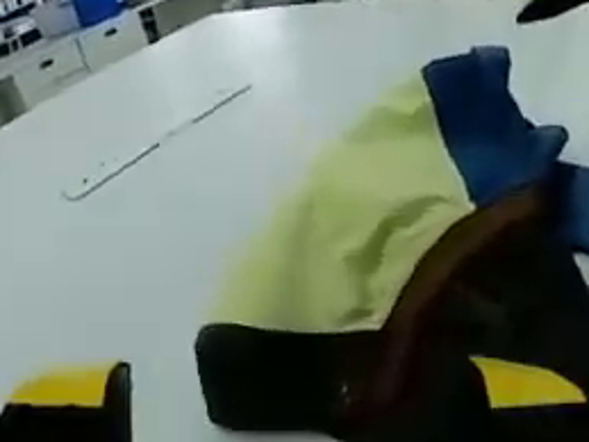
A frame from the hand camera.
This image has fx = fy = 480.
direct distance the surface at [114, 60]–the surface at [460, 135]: 245 cm
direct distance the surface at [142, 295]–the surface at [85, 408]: 25 cm
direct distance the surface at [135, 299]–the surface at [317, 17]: 75 cm
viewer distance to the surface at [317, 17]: 90 cm
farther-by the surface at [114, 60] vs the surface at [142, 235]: 194 cm
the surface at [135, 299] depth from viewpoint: 33 cm
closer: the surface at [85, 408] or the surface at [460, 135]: the surface at [85, 408]
